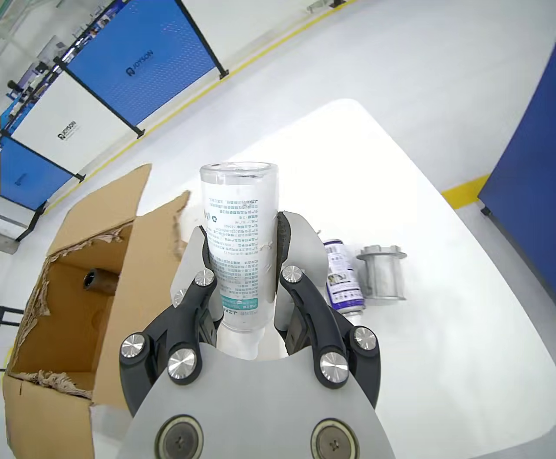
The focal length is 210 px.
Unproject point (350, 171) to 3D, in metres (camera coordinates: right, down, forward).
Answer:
(0.154, -0.096, 0.377)

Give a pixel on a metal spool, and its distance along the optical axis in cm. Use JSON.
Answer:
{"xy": [382, 273], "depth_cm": 25.1}

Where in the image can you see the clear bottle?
[236,217]

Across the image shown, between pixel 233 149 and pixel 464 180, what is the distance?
5.114ft

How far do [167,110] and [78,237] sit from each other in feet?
9.638

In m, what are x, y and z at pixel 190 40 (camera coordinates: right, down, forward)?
(-0.797, -1.975, 2.151)

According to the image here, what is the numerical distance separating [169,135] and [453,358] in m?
2.925

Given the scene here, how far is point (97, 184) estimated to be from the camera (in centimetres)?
287.3

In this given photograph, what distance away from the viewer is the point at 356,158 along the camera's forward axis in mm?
383

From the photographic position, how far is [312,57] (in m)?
1.874

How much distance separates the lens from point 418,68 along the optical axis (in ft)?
4.174

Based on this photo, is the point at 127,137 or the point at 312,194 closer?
the point at 312,194

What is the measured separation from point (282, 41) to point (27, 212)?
15.833ft

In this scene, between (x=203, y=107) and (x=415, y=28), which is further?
(x=203, y=107)

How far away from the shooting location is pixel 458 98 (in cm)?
106.0

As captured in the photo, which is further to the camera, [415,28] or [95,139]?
[95,139]

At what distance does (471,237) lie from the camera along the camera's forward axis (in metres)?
0.248

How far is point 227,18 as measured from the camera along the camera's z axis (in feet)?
6.765

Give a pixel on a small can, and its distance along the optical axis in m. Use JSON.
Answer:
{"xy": [342, 278], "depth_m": 0.261}

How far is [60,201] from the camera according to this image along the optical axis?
3.326m
